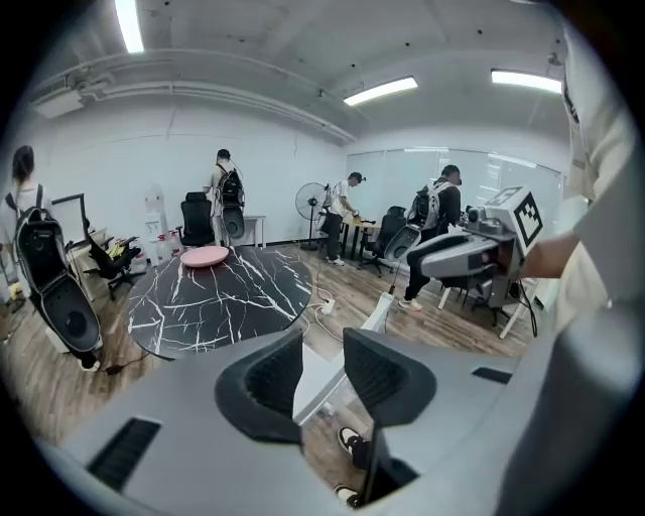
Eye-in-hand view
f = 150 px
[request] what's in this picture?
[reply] A fisheye view past two black gripper fingers shows a white-walled room with a dark marble-patterned table holding a pink round item, and several people wearing backpacks.
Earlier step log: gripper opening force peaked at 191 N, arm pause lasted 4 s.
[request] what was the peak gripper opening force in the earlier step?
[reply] The gripper opening force peaked at 191 N.
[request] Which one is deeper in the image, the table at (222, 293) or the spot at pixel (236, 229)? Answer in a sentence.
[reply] I think the spot at pixel (236, 229).
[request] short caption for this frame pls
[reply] Gripper view of a busy robotics workspace
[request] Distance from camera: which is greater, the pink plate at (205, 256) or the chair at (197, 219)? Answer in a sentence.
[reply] The chair sits farther back.
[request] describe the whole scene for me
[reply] The room has white walls, a wood-look floor and strip lights on the ceiling. A dark table with white veining stands left of center with a pink disc-shaped item on it, and people with backpacks stand around the room near desks, office chairs and a standing fan. Black gripper fingers fill the bottom foreground, and someone at the right is holding a grey device with a black and white marker on it.
